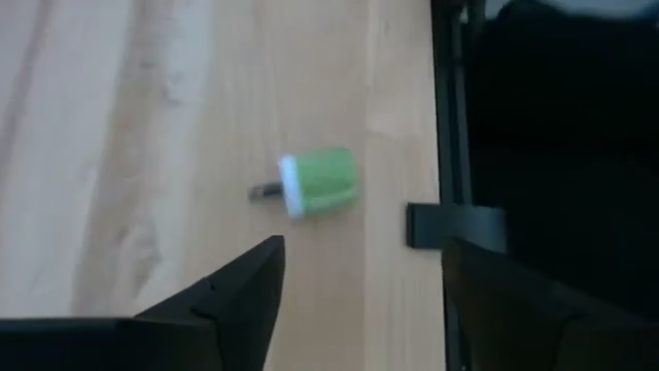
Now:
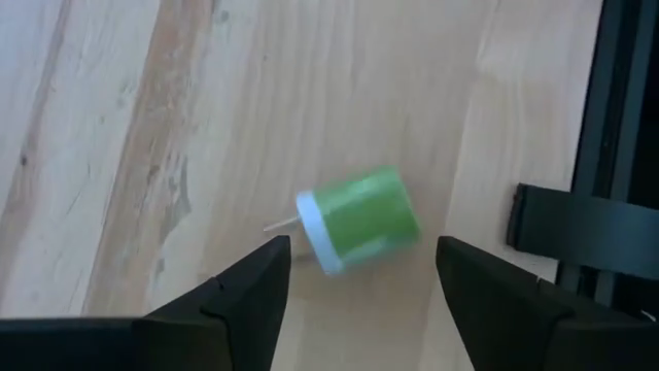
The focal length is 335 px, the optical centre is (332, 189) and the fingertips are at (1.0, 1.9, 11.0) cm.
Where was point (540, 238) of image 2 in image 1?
[428, 237]
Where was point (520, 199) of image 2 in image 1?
[410, 213]
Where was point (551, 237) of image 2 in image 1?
[433, 234]
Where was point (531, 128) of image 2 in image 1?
[409, 166]
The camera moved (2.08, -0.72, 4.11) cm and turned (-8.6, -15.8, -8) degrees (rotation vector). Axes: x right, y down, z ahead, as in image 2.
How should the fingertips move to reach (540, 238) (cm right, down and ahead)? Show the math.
Match in image 1: (428, 237)
Lens distortion: small
Without the rotation = (428, 237) rotated by (8.6, 15.8, 8) degrees = (532, 210)
Parallax in y = 210 - 238 = -28 px
Pixels from centre = 210 - 189 = 21 px
Depth = (focal length * move down - pixels from centre * move ahead) / parallax = (335 * (-0.72) - 21 * 4.11) / (-28) = (-241.2 - 86.31) / (-28) = -327.51 / (-28) = 11.7 cm
Right of the camera = (x - centre x) * depth / focal length = (540 - 332) * 11.7 / 335 = 7.3 cm
Down from the camera = (y - centre y) * depth / focal length = (238 - 189) * 11.7 / 335 = 1.7 cm
Offset = (right, down, depth) - fingertips = (7.3, 1.7, 11.7) - (1.0, 1.9, 11.0) = (6.3, -0.2, 0.7) cm
Between the fingers? no
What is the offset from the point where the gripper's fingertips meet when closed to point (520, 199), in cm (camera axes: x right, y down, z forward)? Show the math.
Match in image 1: (410, 213)
Lens distortion: small
Without the rotation = (410, 213) rotated by (8.6, 15.8, 8) degrees = (515, 181)
Parallax in y = 181 - 199 = -18 px
Pixels from centre = 181 - 189 = -8 px
Depth = (focal length * move down - pixels from centre * move ahead) / parallax = (335 * (-0.72) - (-8) * 4.11) / (-18) = (-241.2 - (-32.88)) / (-18) = -208.32 / (-18) = 11.6 cm
Right of the camera = (x - centre x) * depth / focal length = (520 - 332) * 11.6 / 335 = 6.5 cm
Down from the camera = (y - centre y) * depth / focal length = (199 - 189) * 11.6 / 335 = 0.3 cm
Offset = (right, down, depth) - fingertips = (6.5, 0.3, 11.6) - (1.0, 1.9, 11.0) = (5.5, -1.6, 0.6) cm
Between the fingers? no
